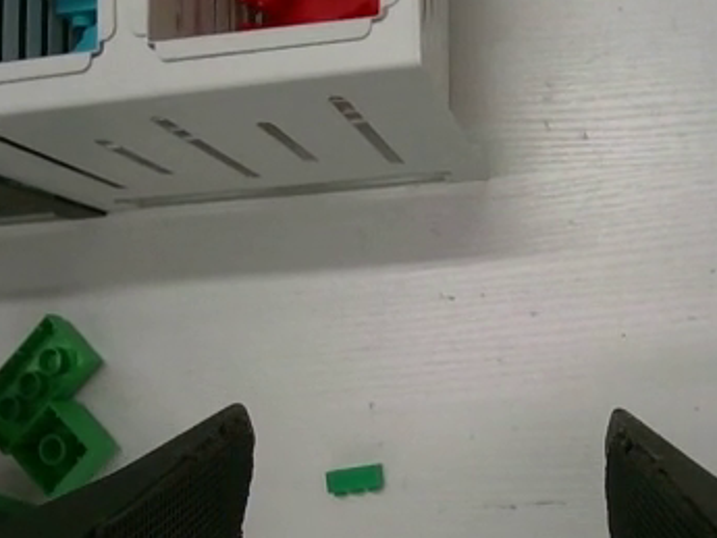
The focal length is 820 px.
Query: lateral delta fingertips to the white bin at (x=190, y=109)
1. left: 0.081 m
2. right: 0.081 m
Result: 1.
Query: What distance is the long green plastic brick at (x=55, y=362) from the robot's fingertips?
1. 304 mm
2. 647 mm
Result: 1.
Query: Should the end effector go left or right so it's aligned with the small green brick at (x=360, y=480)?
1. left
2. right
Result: 1.
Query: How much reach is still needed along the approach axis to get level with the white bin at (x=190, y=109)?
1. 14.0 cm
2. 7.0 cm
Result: 1.
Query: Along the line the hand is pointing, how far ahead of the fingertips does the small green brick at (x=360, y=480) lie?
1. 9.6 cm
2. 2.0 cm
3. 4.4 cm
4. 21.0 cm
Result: 1.
